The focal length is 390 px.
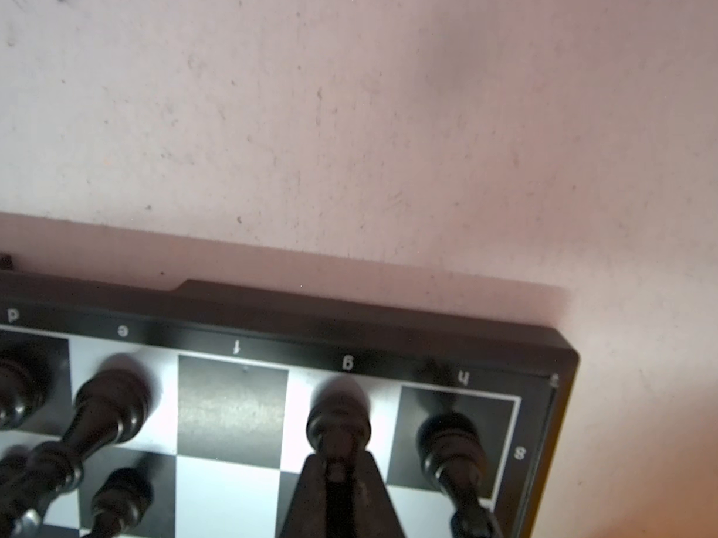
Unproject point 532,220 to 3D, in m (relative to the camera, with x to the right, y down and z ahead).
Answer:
(0.049, -0.013, 0.116)

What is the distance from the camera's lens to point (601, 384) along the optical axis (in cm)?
13.0

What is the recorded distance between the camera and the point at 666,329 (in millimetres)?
125

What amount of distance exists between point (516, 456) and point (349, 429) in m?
0.050

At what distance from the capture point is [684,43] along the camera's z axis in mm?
104

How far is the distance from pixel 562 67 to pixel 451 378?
8.3 cm

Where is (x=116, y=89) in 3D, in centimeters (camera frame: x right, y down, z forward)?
(-6.9, -4.8, 10.6)

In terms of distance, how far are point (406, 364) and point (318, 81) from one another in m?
0.077

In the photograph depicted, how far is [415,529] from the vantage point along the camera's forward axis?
0.126m

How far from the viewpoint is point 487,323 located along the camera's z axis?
0.121 metres

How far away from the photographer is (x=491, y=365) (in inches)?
4.36

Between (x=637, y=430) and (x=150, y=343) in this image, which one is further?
(x=637, y=430)

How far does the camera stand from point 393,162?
112 mm

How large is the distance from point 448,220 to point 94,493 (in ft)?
0.443

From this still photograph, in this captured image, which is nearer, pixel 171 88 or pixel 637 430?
pixel 171 88

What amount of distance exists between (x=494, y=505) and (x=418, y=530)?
0.024 m

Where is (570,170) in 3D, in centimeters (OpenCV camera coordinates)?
(5.8, -2.6, 11.3)

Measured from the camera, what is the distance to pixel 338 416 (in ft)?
0.358

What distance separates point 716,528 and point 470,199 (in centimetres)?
13.6

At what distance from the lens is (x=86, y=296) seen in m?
0.106
